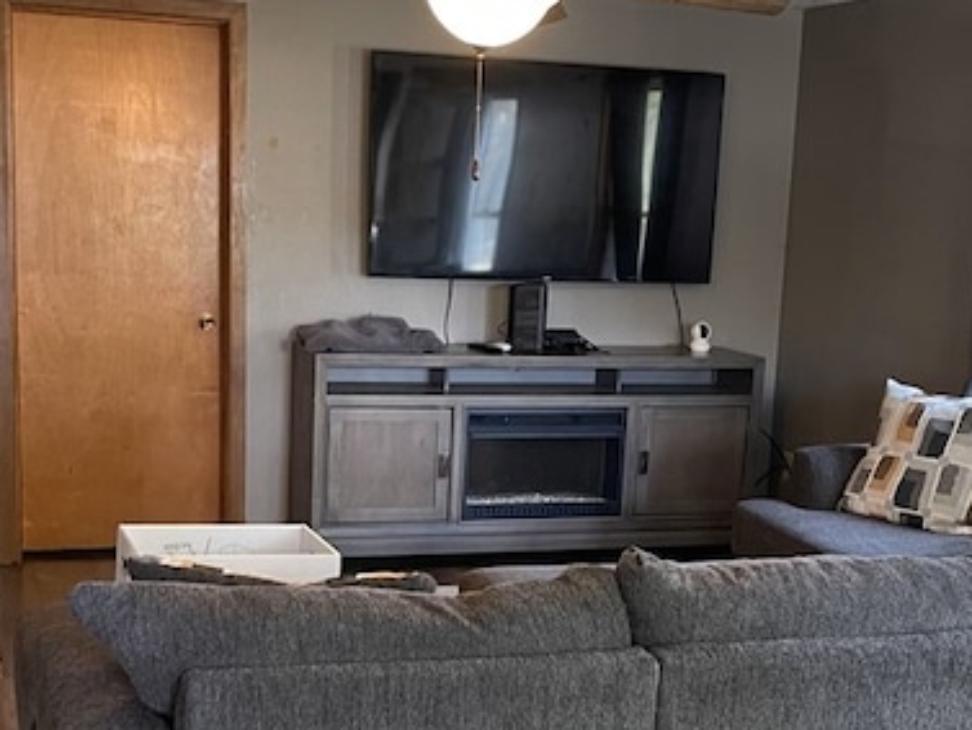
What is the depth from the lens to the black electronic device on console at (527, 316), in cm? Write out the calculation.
Edge pixels: (529, 279), (526, 353)
True size across the line of sight ≈ 29.3 cm
Size in pixels = sqrt((529 - 526)^2 + (353 - 279)^2) = 74 px
Focal length ≈ 1560 px
Distance = focal length * true size / size in pixels = 1560 * 29.3 / 74 = 617.7 cm
